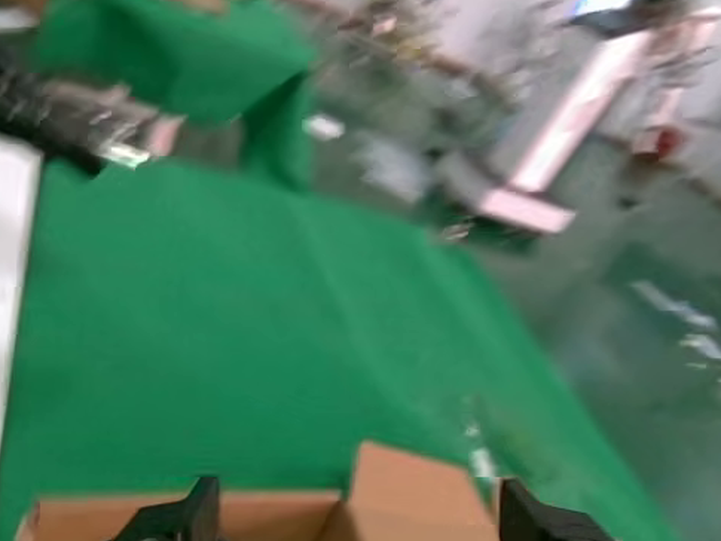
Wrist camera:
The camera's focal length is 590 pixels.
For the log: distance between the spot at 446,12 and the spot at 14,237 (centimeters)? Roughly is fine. 492 centimeters
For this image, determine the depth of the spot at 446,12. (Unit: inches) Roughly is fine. 189 inches
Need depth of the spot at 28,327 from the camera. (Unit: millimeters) 401 millimeters
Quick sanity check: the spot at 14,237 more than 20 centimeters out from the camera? yes
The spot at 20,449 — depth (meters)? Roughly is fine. 0.33 meters
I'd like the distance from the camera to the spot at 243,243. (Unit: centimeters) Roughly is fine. 61 centimeters
